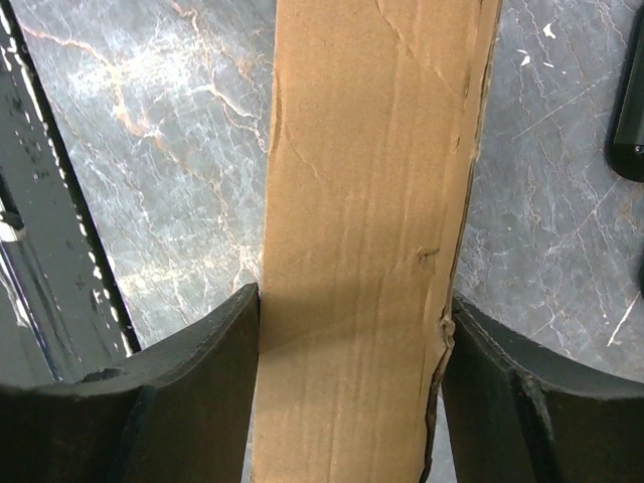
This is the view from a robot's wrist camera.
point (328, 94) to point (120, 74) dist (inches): 9.2
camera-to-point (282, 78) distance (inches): 5.1
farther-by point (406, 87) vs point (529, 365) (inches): 2.0
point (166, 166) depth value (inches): 12.5
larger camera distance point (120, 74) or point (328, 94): point (120, 74)
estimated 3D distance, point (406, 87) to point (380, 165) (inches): 1.0
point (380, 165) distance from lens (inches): 5.2
